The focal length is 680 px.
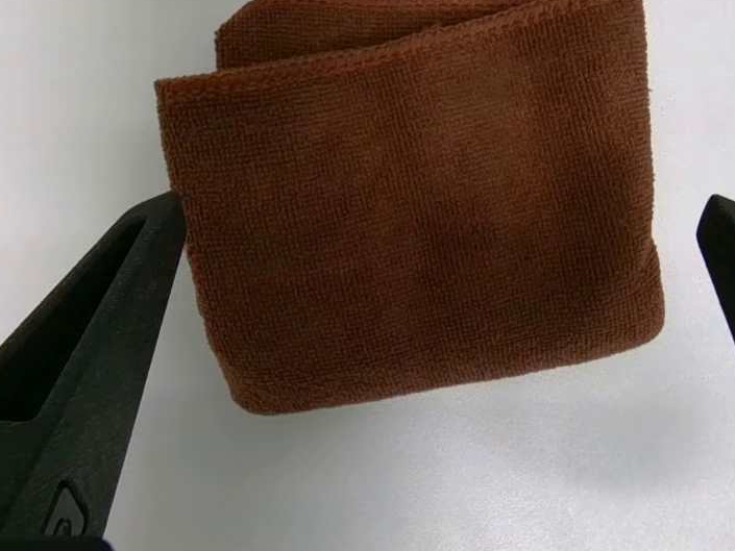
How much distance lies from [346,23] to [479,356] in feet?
0.302

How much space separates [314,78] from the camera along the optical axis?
0.507 feet

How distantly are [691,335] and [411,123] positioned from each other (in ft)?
0.391

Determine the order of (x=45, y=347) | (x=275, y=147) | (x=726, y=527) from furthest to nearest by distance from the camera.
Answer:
(x=726, y=527), (x=275, y=147), (x=45, y=347)

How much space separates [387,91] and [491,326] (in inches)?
2.50

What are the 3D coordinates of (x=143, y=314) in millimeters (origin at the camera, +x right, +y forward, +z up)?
(-33, 99, -6)

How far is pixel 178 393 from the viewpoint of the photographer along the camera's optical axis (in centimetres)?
21.6

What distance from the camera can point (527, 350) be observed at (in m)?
0.173

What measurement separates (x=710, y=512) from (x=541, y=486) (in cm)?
5.3

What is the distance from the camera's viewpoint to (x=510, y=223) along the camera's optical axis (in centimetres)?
16.5

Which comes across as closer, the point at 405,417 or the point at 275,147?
the point at 275,147

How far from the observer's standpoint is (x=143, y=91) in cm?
22.1

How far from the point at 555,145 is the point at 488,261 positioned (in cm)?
3.3

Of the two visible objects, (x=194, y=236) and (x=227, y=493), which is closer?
(x=194, y=236)

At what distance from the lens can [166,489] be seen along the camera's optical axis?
21.4 centimetres

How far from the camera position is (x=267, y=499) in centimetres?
21.3

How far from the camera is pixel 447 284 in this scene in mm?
168

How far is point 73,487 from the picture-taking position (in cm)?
7.8

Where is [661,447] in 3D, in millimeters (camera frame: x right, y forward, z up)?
(91, 210, -53)

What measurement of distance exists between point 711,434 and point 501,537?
7.3 centimetres

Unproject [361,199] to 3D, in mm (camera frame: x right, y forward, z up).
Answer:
(-1, 161, 18)

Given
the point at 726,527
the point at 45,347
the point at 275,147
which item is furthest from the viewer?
the point at 726,527

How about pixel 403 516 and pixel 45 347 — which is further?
pixel 403 516
